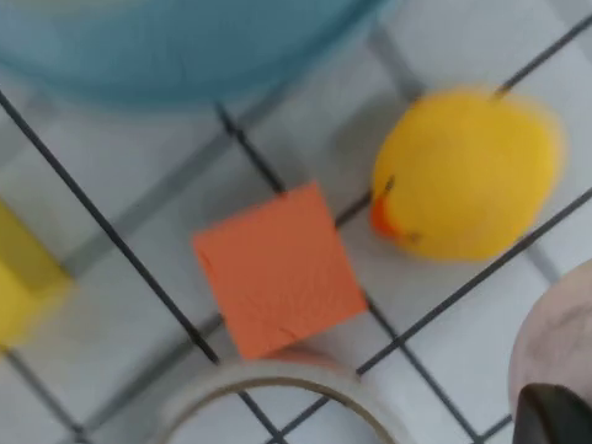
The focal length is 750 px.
Report the point-to-point distance between the point at (x=270, y=438) and the point at (x=230, y=357). Measure in centimetres. Roughly is fine.
=> 3 centimetres
Report the point-to-point distance between the point at (x=389, y=145) and the point at (x=304, y=108). Measure in centimetres. Roughly is fine.
=> 4 centimetres
Report the point-to-point distance between the point at (x=64, y=105) and the point at (x=204, y=135). Measure in centimetres. Roughly is fine.
=> 5 centimetres
